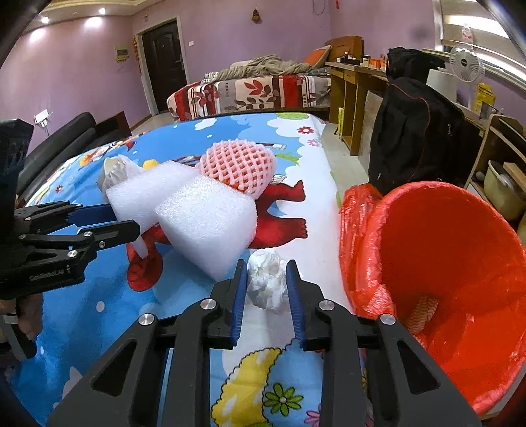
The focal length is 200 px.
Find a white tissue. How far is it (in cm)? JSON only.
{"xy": [267, 286], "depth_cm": 12.4}
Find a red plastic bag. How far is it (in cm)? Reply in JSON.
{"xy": [435, 258], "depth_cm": 21.8}
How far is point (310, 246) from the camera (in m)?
0.183
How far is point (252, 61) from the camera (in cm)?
237.8
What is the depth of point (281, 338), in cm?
12.7
